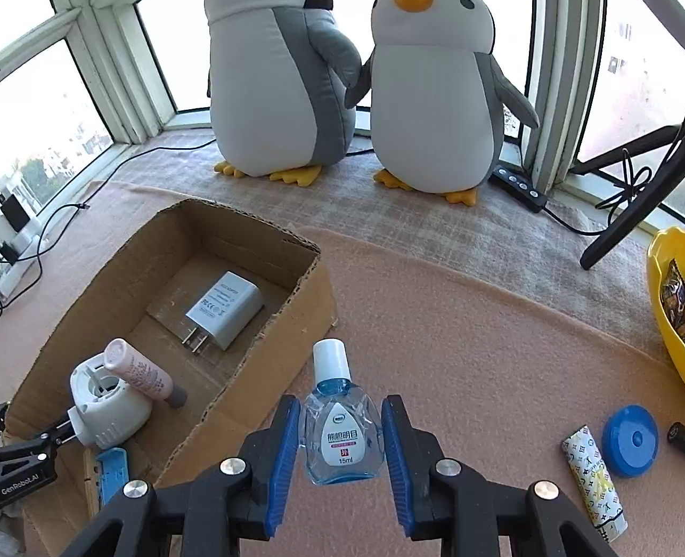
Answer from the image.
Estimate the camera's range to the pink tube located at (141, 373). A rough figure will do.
around 16 cm
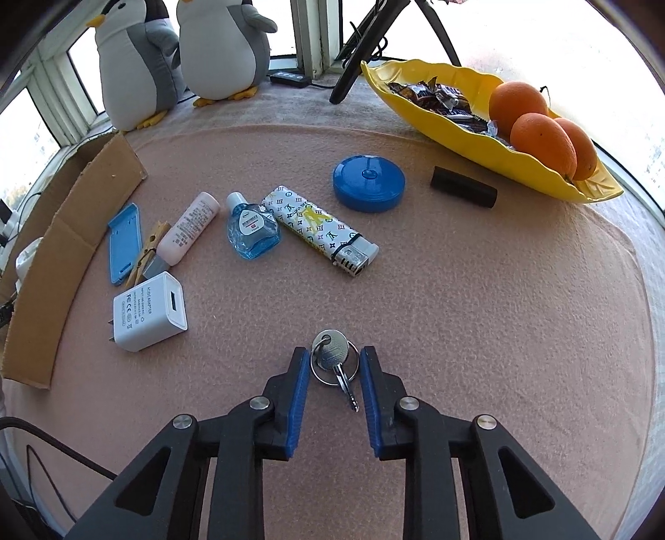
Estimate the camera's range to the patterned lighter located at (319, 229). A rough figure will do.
around 15 cm
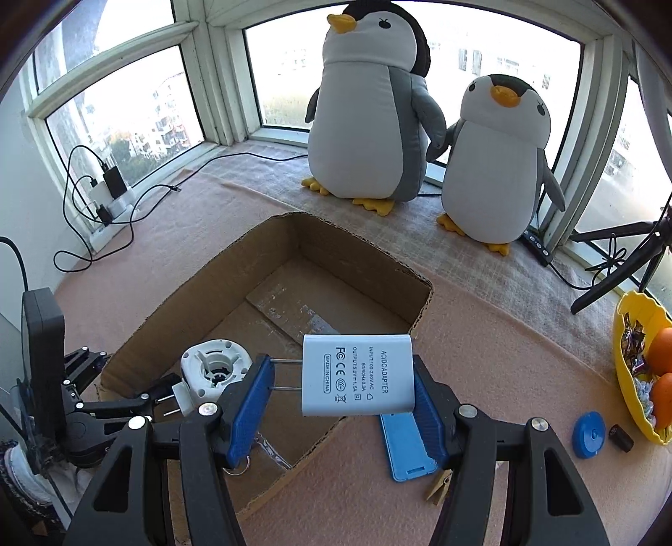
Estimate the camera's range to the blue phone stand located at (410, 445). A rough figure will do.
around 17 cm
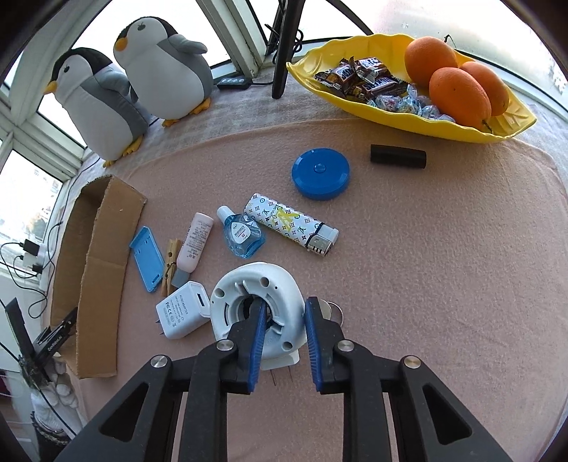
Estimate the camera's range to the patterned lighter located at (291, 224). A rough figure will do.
around 17 cm
